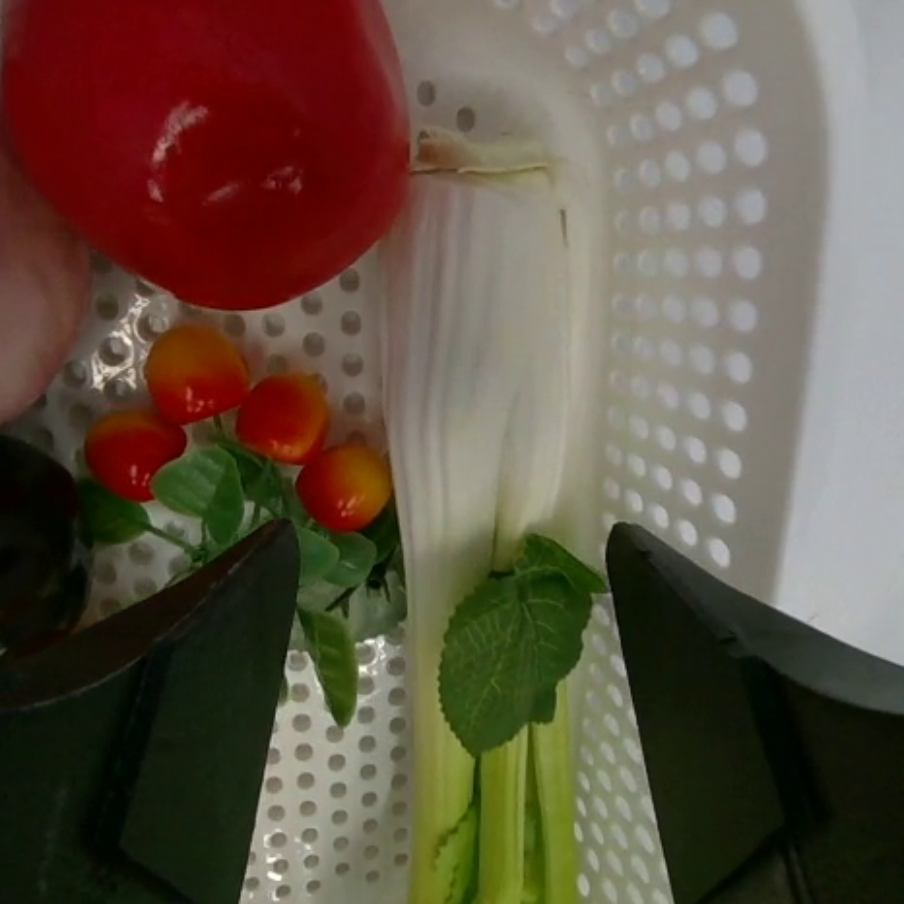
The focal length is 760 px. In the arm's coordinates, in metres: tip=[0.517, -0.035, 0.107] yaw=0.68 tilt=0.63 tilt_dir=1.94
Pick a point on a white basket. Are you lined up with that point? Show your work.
White basket: at (674, 84)
Where the gripper would land, going straight down: (425, 481)
Error right in the picture ~ 0.054 m
Error up in the picture ~ 0.092 m
Picture right, in the arm's axes = (cos(yaw), sin(yaw)) = (cos(0.68), sin(0.68)) = (0.778, 0.629)
Picture up, in the arm's axes = (-sin(yaw), cos(yaw)) = (-0.629, 0.778)
Move = error right * picture right + error up * picture up = 0.054 * (0.778, 0.629) + 0.092 * (-0.629, 0.778) = (-0.016, 0.106) m
Target = tip + move = (0.517, -0.035) + (-0.016, 0.106) = (0.501, 0.071) m
Distance to move = sqrt((-0.016)**2 + 0.106**2) = 0.107 m
Lined up (within 0.02 m)? 0.107 >= 0.02, so no
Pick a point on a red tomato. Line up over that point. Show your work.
Red tomato: at (214, 123)
Where the gripper would land, going straight down: (425, 481)
Error right in the picture ~ -0.042 m
Error up in the picture ~ 0.077 m
Picture right, in the arm's axes = (cos(yaw), sin(yaw)) = (cos(0.68), sin(0.68)) = (0.778, 0.629)
Picture up, in the arm's axes = (-sin(yaw), cos(yaw)) = (-0.629, 0.778)
Move = error right * picture right + error up * picture up = -0.042 * (0.778, 0.629) + 0.077 * (-0.629, 0.778) = (-0.081, 0.033) m
Target = tip + move = (0.517, -0.035) + (-0.081, 0.033) = (0.436, -0.002) m
Distance to move = sqrt((-0.081)**2 + 0.033**2) = 0.087 m
Already lined up (within 0.02 m)? 0.087 >= 0.02, so no
